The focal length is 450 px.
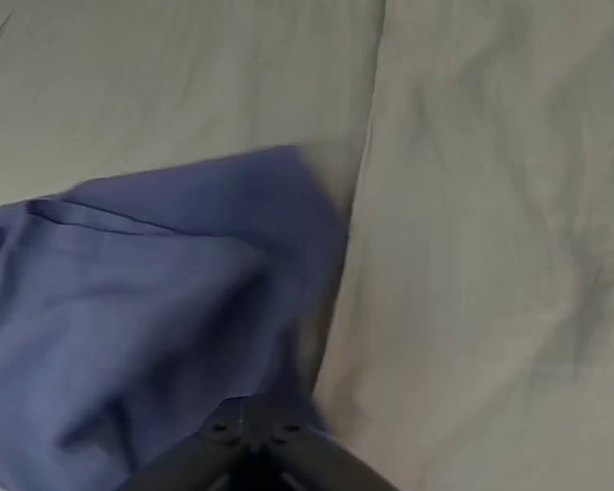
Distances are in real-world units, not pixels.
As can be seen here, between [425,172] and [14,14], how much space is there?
0.558m

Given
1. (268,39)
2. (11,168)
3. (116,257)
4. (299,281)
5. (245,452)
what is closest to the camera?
(245,452)

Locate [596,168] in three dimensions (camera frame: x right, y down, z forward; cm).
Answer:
(12.6, -3.0, 17.0)

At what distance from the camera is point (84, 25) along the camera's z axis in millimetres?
353

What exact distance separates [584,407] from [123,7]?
42.2 cm

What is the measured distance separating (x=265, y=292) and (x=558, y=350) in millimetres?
120

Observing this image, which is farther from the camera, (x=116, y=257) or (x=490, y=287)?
(x=116, y=257)

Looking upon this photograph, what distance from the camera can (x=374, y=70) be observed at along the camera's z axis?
224mm

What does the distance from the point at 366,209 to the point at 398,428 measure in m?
0.092

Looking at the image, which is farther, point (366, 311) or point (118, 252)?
point (118, 252)

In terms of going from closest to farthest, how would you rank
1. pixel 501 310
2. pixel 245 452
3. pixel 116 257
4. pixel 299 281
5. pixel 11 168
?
pixel 245 452, pixel 501 310, pixel 299 281, pixel 116 257, pixel 11 168

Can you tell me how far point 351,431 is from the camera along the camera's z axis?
16.7cm

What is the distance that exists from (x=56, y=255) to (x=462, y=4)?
278 millimetres

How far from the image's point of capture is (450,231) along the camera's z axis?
183 millimetres

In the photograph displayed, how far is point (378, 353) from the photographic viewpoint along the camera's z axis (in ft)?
0.574

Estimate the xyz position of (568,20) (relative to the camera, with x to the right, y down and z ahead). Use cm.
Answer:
(14.3, -11.5, 19.7)

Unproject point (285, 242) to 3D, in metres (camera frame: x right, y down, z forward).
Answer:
(-0.009, -0.001, 0.197)

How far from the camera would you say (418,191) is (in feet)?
0.635

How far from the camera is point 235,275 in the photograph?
18.9 cm

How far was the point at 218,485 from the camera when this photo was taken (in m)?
0.071

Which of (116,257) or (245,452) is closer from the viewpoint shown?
(245,452)

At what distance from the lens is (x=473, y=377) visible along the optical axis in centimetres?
16.0

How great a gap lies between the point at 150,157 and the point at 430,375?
193mm
